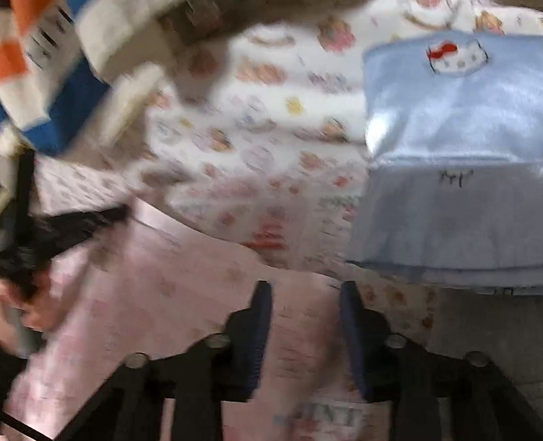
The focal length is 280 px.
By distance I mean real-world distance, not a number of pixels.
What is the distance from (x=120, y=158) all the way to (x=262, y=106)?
0.266 meters

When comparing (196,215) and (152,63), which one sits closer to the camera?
(152,63)

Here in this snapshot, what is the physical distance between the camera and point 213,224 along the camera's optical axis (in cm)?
27.3

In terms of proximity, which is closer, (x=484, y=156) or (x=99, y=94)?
(x=484, y=156)

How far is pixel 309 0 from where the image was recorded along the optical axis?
22.5 cm

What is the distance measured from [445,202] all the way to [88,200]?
2.161ft

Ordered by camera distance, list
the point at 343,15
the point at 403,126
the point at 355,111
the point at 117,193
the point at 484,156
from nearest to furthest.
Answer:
the point at 484,156, the point at 403,126, the point at 343,15, the point at 355,111, the point at 117,193

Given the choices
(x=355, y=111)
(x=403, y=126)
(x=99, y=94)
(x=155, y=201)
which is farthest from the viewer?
(x=155, y=201)

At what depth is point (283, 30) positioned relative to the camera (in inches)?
7.03

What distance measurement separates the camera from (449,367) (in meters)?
0.061

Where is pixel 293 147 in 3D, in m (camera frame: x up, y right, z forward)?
(0.068, 0.020, 0.255)

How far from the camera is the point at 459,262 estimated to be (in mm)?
67

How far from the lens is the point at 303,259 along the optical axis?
0.677ft

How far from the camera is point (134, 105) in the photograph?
26.2 centimetres

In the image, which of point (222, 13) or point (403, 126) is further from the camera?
point (222, 13)

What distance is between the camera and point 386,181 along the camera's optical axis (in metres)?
0.100

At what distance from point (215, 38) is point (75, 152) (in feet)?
0.720

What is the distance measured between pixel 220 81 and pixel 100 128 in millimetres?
171

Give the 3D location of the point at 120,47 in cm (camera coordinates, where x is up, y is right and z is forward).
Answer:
(12.6, -11.8, 15.3)

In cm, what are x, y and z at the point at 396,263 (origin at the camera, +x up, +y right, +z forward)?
(-1.5, 4.1, 8.4)

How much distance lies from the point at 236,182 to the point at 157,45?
17.3 centimetres

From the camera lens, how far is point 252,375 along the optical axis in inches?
2.78

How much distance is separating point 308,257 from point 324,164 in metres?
0.099
